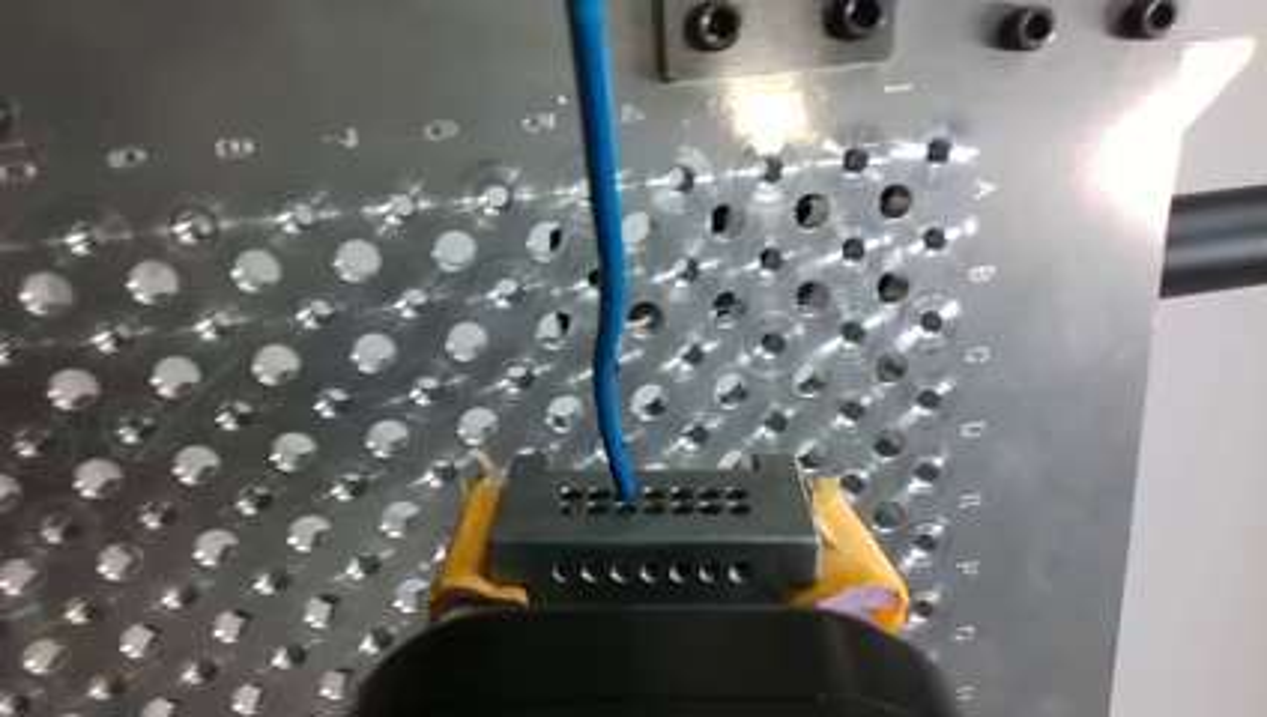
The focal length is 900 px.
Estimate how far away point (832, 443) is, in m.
0.22
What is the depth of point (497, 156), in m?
0.19
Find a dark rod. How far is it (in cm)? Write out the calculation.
Pixel: (1217, 240)
Edges: (1214, 192), (1214, 291)
Size in the image = 291 - 192 = 99 px
Physical size: about 2.9 cm
Distance = focal length * physical size / size in the image = 900 * 2.9 / 99 = 26.4 cm
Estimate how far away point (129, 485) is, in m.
0.19
